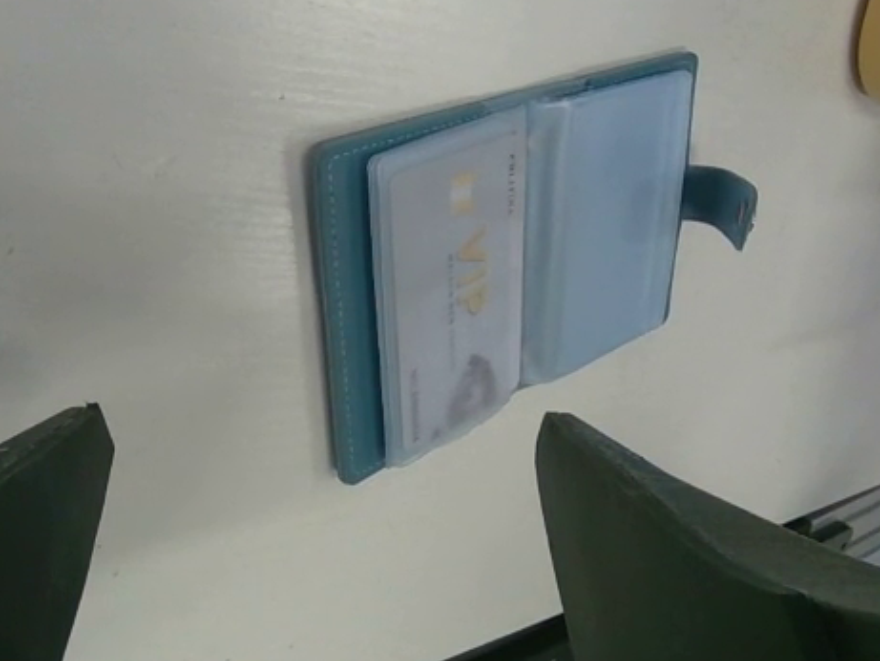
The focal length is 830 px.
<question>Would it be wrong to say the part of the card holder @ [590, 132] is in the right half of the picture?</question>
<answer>no</answer>
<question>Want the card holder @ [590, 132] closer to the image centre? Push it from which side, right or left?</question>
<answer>right</answer>
